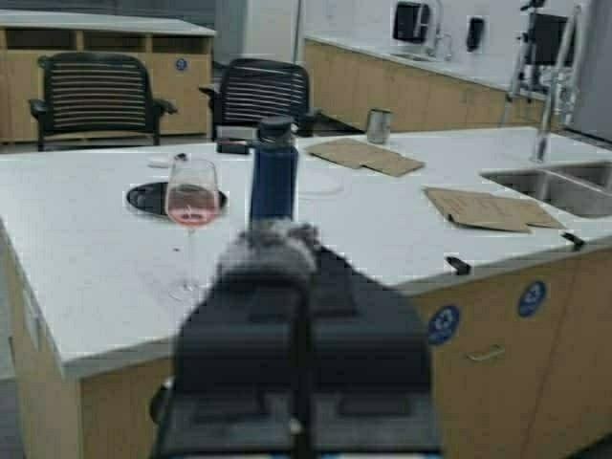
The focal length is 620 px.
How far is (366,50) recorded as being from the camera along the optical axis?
508.1 centimetres

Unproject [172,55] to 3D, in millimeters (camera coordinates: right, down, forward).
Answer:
(-1111, -1121, 4322)

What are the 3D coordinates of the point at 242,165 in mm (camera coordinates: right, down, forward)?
(-236, -132, 1644)

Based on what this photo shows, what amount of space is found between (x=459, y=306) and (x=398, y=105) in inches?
148.73

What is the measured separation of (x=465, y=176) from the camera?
5.887 ft

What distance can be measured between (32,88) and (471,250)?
3.621 meters

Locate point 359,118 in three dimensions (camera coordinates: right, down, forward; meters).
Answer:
(0.239, -0.827, 5.242)

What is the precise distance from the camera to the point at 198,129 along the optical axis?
4.618m

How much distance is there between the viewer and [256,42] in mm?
6012

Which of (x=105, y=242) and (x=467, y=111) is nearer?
(x=105, y=242)

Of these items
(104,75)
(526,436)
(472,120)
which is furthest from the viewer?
(472,120)

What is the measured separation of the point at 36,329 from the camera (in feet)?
3.347

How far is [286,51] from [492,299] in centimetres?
518.3

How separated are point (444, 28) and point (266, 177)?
4.452 meters

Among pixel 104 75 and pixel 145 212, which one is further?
pixel 104 75

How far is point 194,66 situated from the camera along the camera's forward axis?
441.5 cm

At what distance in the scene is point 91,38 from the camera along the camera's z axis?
4153mm

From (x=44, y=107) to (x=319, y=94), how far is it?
3.457 m

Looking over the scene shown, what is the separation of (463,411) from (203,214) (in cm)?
88.9

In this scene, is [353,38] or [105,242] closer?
[105,242]

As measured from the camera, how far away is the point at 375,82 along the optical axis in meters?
5.048

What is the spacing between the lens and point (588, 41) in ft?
12.103

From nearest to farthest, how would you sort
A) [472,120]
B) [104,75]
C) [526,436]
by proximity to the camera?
[526,436] < [104,75] < [472,120]
